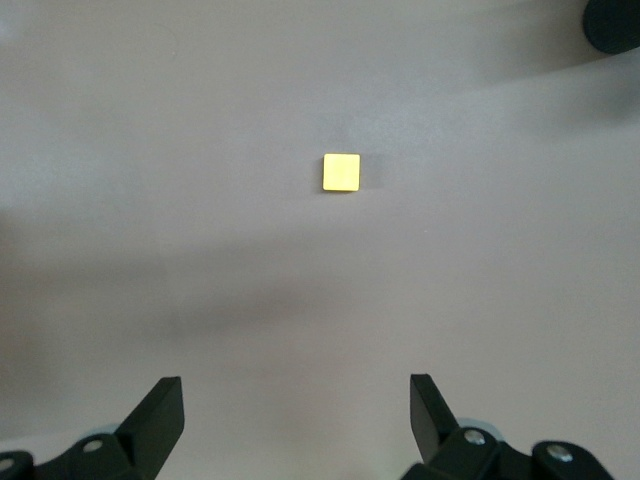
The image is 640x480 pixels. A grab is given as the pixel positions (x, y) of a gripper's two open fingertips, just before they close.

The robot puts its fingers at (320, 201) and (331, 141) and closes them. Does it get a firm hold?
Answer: Yes

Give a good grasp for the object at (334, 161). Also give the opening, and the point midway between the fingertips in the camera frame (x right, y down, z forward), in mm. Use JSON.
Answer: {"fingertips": [[317, 172], [364, 172]], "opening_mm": 69, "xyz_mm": [28, -102, 572]}

